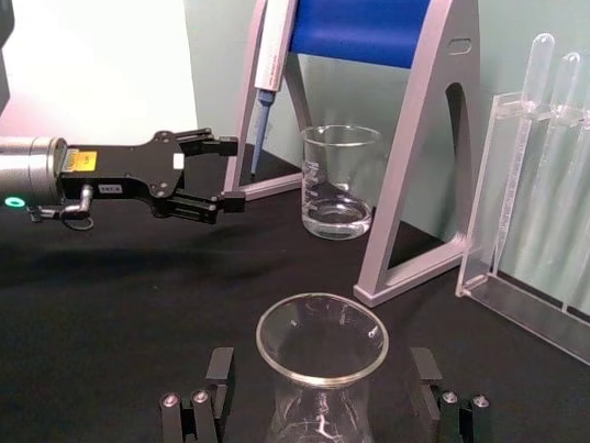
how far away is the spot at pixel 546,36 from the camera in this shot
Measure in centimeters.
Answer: 30.2 centimeters.
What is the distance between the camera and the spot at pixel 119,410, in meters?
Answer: 0.295 meters.
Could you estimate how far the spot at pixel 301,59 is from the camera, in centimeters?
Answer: The spot at pixel 301,59 sits about 67.0 centimeters away.
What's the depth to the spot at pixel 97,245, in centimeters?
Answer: I'd estimate 50.4 centimeters.
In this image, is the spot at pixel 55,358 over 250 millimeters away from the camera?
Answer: Yes.
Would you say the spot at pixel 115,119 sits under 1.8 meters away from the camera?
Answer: Yes.
